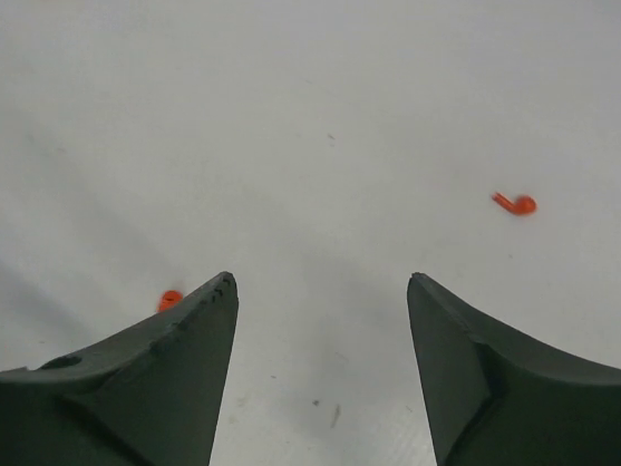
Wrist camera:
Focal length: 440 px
the spot at pixel <620, 95> distance from viewpoint: 34.9 cm
line length the spot at pixel <75, 288> to the spot at pixel <294, 158>: 20.2 cm
nearer to lens (the spot at pixel <102, 16> / the spot at pixel <181, 380>): The spot at pixel <181, 380>
nearest pick (the spot at pixel <332, 413>, the spot at pixel <529, 94>): The spot at pixel <332, 413>
the spot at pixel <294, 158> depth value: 36.1 cm
